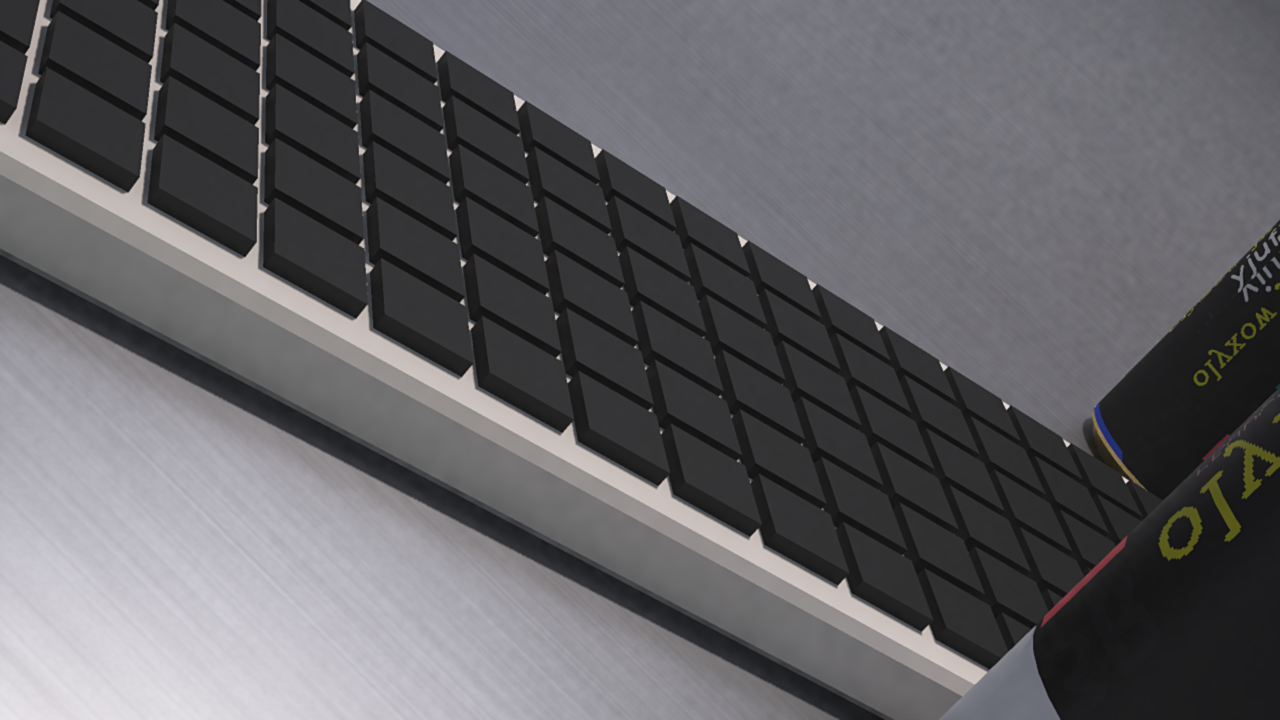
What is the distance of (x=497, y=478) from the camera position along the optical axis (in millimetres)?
336

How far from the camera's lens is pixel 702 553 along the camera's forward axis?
0.350 meters

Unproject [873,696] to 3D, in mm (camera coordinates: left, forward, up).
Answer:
(-39, 371, -56)

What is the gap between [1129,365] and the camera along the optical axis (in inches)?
25.86

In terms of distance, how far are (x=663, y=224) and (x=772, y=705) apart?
0.384 feet

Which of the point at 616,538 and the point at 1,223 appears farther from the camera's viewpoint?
the point at 616,538

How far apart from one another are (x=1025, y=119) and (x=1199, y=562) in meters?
0.533

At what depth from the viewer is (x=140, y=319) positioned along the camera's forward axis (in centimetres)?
31.3

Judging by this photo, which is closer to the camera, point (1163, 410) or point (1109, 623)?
point (1109, 623)

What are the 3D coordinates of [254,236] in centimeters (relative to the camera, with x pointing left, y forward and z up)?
(5.5, 32.0, 1.8)

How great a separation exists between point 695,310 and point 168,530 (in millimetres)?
149

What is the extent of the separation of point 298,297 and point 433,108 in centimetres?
8.9

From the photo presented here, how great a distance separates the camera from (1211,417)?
54.7 cm

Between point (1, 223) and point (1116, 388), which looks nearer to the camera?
point (1, 223)

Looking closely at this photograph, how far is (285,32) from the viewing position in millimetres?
384

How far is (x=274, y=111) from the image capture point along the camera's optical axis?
358 mm

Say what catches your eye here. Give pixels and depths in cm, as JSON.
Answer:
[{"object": "keyboard", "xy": [541, 333], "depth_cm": 36.0}]

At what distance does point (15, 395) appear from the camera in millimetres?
285
